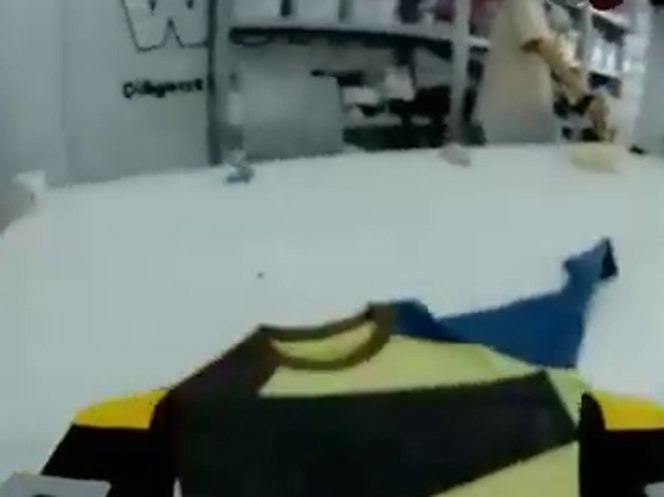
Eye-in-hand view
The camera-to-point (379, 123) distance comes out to 2.28 meters.
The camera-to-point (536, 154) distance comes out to 1.29 meters.
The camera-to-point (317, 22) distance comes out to 1.93 meters.
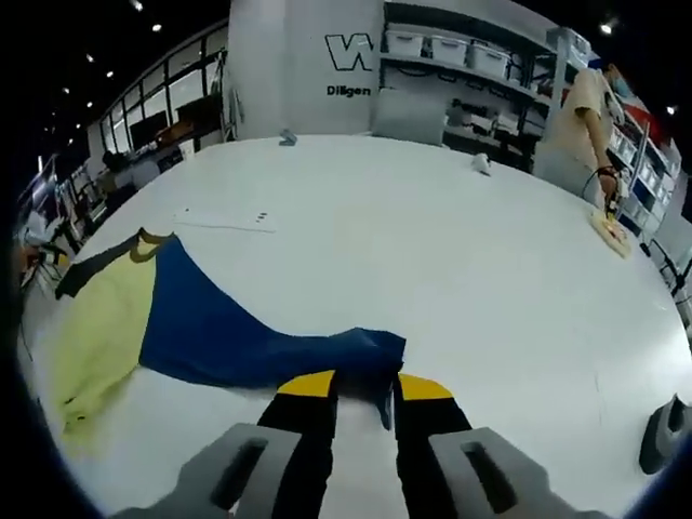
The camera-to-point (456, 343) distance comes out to 0.20 meters.
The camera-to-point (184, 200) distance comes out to 0.40 meters.
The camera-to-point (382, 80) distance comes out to 1.68 meters.
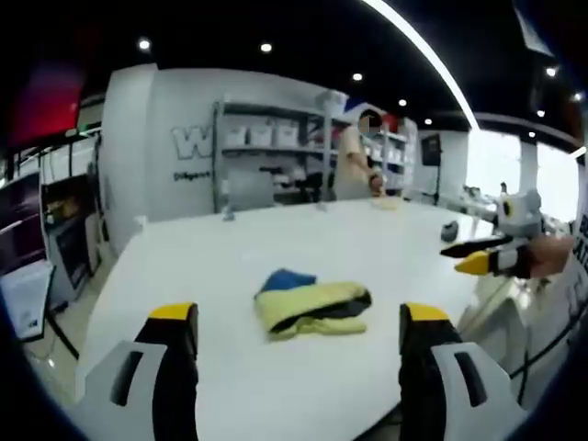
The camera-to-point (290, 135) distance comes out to 2.40 meters.
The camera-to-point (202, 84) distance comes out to 2.07 meters.
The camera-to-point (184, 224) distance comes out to 0.91 meters.
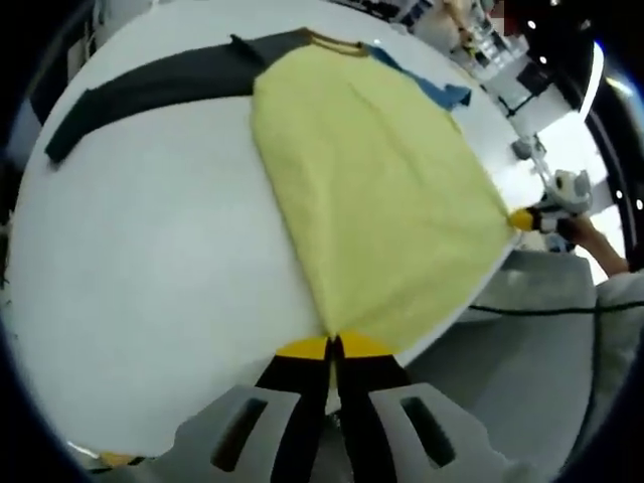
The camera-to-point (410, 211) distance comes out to 0.18 meters.
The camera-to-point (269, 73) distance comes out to 0.17 meters.
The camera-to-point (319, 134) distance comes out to 0.16 meters.
